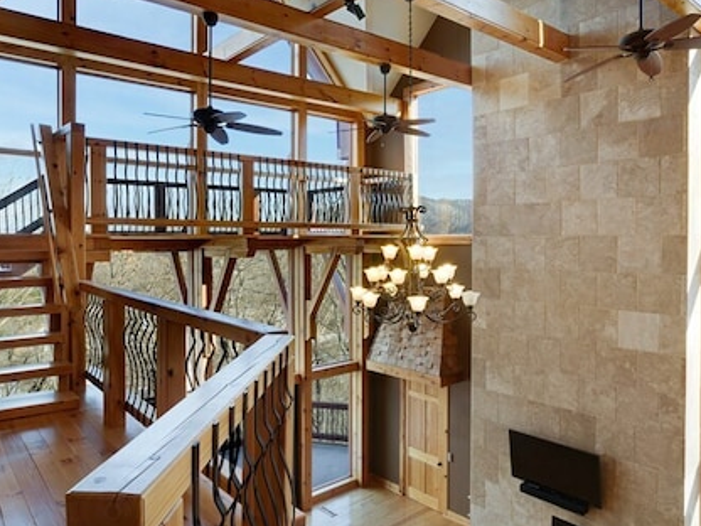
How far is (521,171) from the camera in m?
5.65

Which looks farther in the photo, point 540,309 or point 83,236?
point 540,309

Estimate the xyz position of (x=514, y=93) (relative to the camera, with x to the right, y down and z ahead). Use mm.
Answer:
(1788, -1863, 5748)

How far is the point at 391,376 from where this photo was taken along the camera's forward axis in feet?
27.4

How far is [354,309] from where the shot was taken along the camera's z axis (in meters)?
7.30

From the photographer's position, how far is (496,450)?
5865 mm

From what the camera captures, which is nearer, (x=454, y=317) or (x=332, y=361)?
(x=454, y=317)

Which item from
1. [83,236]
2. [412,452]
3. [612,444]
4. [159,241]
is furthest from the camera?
[412,452]

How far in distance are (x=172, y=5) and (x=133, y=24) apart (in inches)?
134

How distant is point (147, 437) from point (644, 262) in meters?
4.87

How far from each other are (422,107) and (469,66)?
2.13 metres

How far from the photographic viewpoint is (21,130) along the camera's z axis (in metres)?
5.89

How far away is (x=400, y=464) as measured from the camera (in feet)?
26.5

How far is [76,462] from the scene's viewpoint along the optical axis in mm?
2687

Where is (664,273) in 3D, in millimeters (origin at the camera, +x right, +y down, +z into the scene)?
(2729, 91, 4674)

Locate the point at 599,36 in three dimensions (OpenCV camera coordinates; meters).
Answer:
(2.41, -2.21, 5.14)

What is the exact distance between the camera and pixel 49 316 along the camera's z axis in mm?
4095

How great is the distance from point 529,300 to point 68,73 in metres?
6.04

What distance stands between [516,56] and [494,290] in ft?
8.49

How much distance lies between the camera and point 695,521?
15.3 feet

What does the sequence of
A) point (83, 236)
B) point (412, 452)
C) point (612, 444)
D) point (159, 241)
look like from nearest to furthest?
point (83, 236) → point (612, 444) → point (159, 241) → point (412, 452)

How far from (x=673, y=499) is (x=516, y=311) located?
2089mm

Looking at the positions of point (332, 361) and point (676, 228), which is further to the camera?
point (332, 361)
